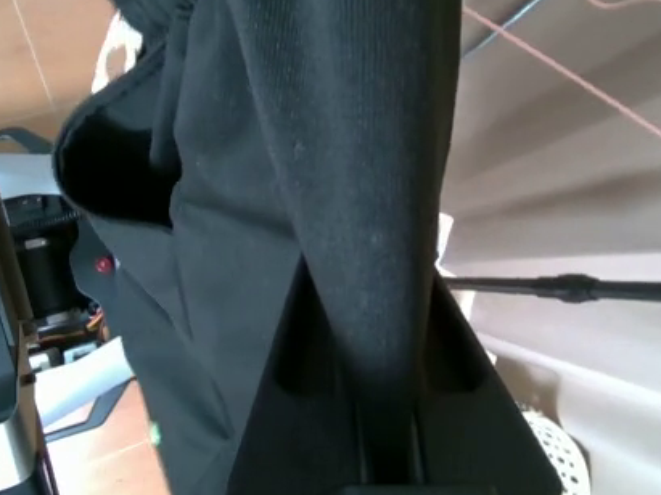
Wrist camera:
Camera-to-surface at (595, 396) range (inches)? 38.3 in
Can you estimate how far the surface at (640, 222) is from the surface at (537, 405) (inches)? 22.2 in
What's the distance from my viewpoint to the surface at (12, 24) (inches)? 45.1 in
